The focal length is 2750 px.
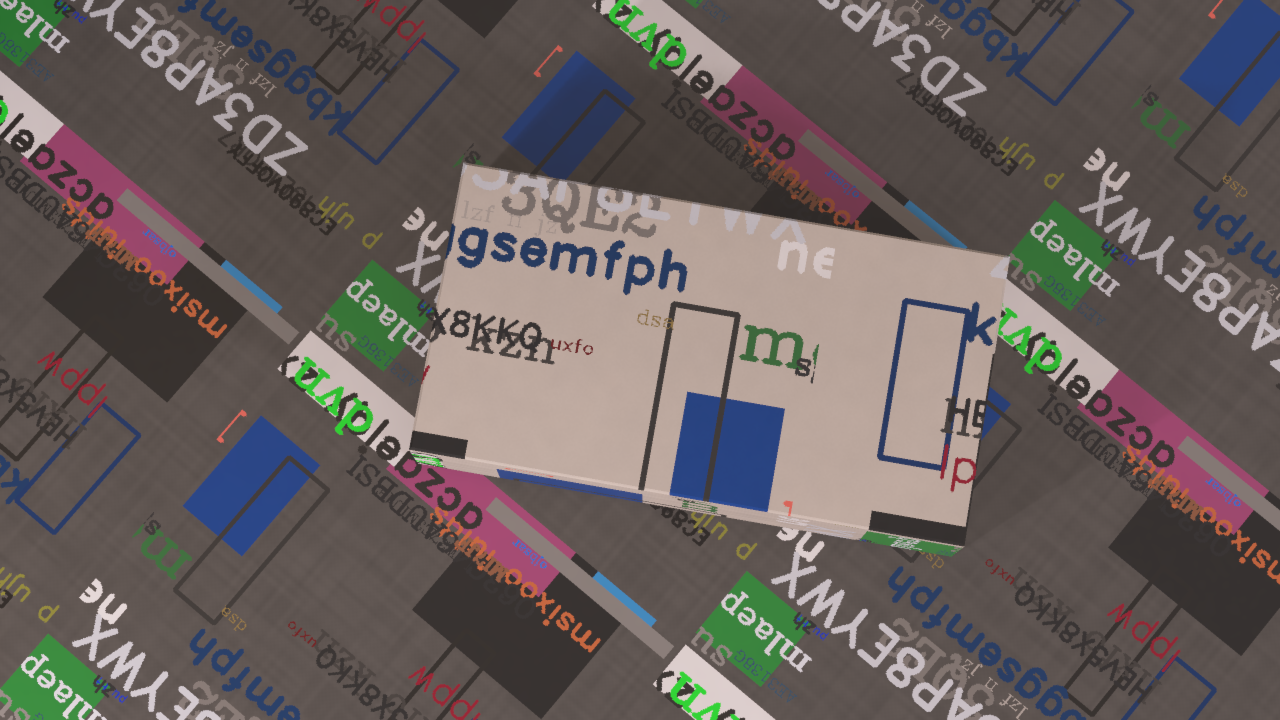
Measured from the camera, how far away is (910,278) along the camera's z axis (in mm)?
850

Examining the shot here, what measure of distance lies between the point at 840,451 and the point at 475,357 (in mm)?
116

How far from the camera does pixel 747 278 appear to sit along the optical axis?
84.9cm

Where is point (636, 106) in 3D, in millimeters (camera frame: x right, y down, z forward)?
(-1, -83, 896)

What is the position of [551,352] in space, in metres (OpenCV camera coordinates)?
(-0.027, -0.002, 0.846)

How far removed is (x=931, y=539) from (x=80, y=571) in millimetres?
269

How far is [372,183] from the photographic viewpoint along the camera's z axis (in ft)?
2.926

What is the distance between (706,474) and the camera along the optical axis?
84.0 centimetres

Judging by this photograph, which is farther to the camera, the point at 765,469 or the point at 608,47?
the point at 608,47

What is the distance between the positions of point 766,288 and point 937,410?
2.54 inches

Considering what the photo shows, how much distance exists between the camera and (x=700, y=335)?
84.7 centimetres

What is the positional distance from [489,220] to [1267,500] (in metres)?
0.263

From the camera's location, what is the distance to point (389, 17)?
901mm

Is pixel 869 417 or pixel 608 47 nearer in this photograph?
pixel 869 417

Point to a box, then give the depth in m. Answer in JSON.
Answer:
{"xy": [710, 360], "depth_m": 0.845}

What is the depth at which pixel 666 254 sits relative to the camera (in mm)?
851

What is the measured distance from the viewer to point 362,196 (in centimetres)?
89.1
